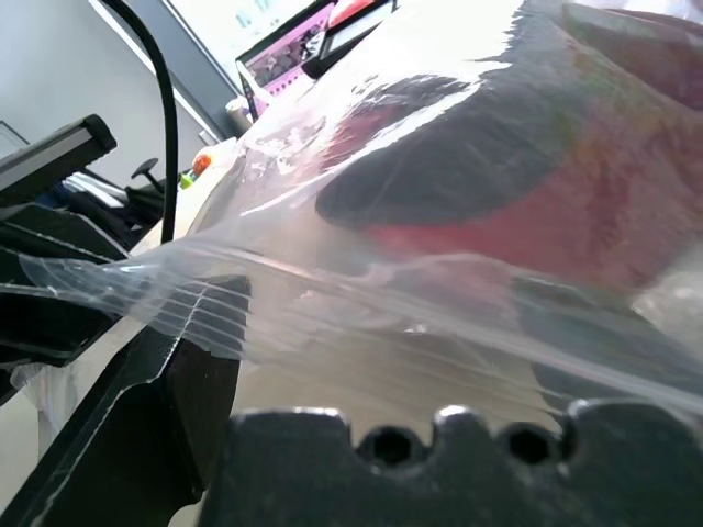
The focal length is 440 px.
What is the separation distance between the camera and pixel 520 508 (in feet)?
0.15

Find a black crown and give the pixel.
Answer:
(439,176)

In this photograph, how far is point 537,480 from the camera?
0.164 feet

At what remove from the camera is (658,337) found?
0.275 ft

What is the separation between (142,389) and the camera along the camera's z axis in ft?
0.20

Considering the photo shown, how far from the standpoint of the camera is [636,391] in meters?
0.08

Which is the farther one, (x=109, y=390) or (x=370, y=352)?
(x=370, y=352)

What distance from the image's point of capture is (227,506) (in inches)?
1.79

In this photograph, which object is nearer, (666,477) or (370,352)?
(666,477)

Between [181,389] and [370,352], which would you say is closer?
[181,389]

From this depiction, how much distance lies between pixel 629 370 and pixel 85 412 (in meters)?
0.09

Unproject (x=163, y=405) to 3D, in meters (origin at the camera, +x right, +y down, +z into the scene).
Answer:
(-0.027, 0.021, 0.064)

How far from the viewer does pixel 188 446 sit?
0.226ft

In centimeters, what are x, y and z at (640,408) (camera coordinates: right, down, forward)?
(3.9, 2.0, 5.7)

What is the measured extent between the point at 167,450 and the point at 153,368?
1.7cm

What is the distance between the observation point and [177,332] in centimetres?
6.3

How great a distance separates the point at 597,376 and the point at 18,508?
9.6 centimetres

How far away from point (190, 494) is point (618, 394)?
0.09m
